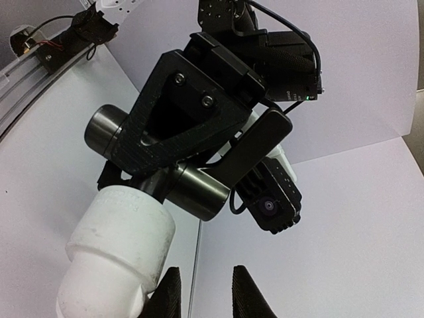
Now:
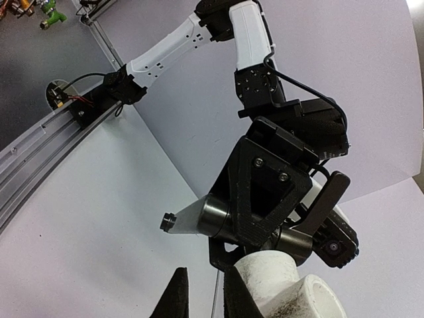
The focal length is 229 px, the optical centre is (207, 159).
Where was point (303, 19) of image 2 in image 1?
out of view
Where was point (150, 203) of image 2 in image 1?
hidden
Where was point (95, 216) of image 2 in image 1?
[64, 165]
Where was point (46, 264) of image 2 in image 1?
[14, 221]
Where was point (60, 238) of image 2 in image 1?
[28, 193]
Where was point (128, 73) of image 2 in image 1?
[98, 10]
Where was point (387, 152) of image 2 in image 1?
[377, 107]
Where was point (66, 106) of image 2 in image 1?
[32, 52]
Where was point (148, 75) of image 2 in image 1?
[119, 11]
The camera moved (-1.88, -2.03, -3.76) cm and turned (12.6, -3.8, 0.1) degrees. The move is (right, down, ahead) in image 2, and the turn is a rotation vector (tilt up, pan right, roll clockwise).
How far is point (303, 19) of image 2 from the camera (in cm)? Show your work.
Match in image 1: out of view, so can't triangulate
Estimated depth: about 51.4 cm
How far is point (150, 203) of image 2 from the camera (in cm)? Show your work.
Match in image 1: hidden, so can't triangulate
Estimated depth: about 64.7 cm
